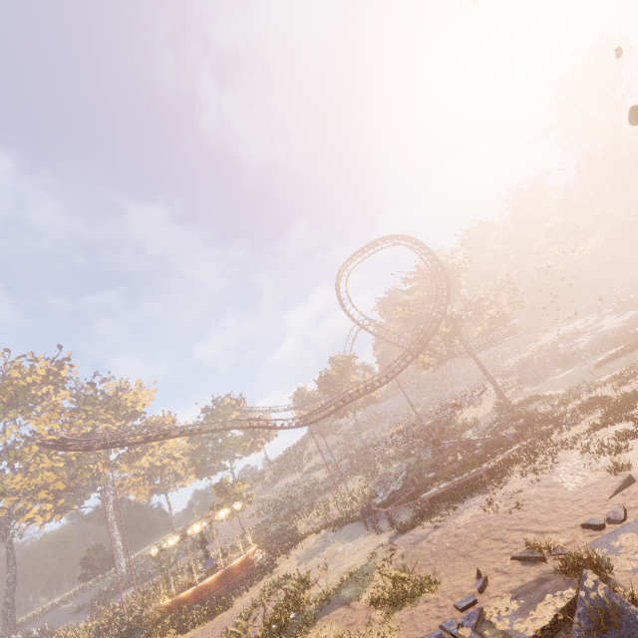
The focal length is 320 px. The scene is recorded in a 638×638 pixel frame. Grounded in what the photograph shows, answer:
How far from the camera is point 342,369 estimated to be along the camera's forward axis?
54.6 meters

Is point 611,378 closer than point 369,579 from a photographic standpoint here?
No

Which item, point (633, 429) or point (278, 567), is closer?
point (633, 429)

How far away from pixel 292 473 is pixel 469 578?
58256 millimetres

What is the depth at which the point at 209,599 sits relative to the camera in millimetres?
23219

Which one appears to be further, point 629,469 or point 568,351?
point 568,351

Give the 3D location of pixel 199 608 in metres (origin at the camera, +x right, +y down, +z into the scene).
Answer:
(-8.29, 20.16, 22.20)

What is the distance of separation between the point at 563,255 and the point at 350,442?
52.0m

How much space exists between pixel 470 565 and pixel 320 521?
2365cm

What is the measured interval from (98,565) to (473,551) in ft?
201

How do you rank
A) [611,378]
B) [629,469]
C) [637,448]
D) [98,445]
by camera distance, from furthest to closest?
[98,445] > [611,378] > [637,448] > [629,469]

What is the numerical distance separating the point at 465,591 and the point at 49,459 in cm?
6583

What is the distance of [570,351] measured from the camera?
139 ft

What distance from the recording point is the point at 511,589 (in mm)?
8195

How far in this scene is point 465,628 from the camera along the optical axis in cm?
725

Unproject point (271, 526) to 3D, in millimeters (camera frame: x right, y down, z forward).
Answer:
(-5627, 24698, 37906)

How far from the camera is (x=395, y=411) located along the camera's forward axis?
6462 centimetres

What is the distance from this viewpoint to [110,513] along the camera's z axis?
176 feet

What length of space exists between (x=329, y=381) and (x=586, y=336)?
3777 centimetres

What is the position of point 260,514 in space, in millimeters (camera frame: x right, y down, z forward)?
(-8592, 28861, 47000)

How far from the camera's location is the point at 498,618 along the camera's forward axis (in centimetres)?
722

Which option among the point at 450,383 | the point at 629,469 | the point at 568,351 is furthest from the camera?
the point at 450,383

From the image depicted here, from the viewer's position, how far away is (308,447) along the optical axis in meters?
73.4
